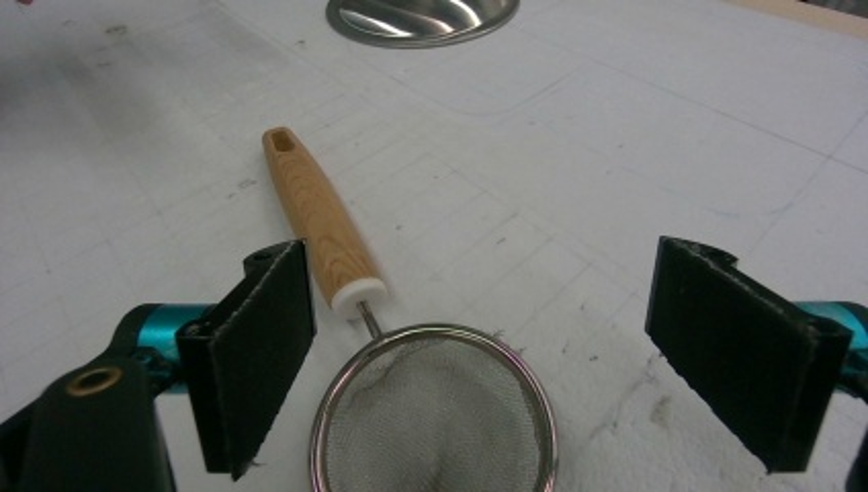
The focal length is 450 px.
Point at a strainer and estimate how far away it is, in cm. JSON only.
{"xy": [435, 423], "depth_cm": 14.0}
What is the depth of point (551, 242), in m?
0.184
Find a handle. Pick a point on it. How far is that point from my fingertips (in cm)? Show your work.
Where the fingertips would meet: pixel (468, 271), depth ≈ 11.2 cm
Handle: pixel (351, 283), depth ≈ 15.2 cm
Ahead = object depth - fingertip depth = 15.2 - 11.2 = 4.0 cm
Right of the fingertips ≈ -3.7 cm
Down from the fingertips ≈ 0.7 cm
Straight-line distance = √(ahead² + right² + down²) = √(4.0² + (-3.7)² + 0.7²) = 5.5 cm
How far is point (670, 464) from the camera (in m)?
0.129
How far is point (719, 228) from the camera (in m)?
0.184
